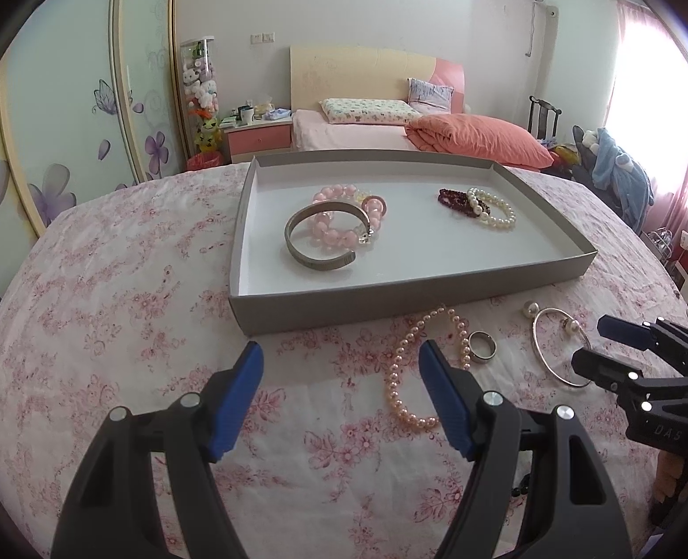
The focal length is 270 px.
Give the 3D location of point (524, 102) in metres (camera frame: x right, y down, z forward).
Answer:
(1.982, -1.931, 2.000)

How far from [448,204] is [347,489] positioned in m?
0.27

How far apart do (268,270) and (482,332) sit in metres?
0.15

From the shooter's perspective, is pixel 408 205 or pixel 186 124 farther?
pixel 186 124

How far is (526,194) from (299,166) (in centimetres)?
28.2

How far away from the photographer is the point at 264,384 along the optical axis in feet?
0.44

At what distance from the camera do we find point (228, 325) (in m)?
0.16

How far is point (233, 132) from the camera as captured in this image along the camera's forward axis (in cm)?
152.2

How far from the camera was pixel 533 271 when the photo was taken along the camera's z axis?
0.545 ft

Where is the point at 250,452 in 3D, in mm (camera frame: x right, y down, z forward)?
(-45, 83, 106)

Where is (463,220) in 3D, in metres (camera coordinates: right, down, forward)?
(0.121, -0.059, 0.252)

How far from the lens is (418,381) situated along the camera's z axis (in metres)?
0.14

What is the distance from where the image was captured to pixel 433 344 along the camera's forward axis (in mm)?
105

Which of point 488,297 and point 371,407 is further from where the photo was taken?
point 488,297

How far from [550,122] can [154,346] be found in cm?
312.8

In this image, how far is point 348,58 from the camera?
1530 mm

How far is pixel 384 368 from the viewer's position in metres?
0.14

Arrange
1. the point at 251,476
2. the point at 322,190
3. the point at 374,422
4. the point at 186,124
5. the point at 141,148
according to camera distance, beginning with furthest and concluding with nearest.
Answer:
the point at 186,124
the point at 141,148
the point at 322,190
the point at 374,422
the point at 251,476

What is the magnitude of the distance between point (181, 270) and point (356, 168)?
8.55 inches

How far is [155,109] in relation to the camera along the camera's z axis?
1.13 metres

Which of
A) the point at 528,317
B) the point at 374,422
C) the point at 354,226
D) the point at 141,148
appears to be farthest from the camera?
the point at 141,148

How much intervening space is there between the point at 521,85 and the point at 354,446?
334.0 centimetres

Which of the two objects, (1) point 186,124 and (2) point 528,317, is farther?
(1) point 186,124
